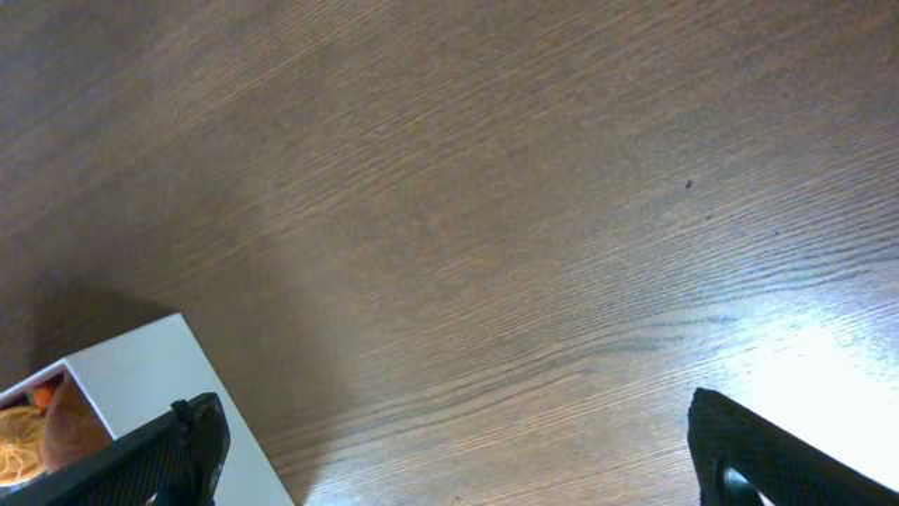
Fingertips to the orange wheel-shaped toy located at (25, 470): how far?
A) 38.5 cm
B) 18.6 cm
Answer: A)
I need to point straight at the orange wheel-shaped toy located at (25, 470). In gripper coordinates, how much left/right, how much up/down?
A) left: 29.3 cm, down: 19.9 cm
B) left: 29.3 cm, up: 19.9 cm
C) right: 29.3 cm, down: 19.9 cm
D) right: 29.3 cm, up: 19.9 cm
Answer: A)
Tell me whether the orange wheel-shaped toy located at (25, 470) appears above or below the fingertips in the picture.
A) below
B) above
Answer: A)
